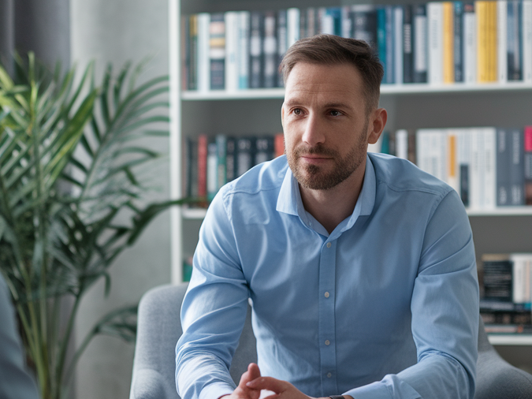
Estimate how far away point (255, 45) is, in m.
2.617
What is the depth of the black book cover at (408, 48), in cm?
254.5
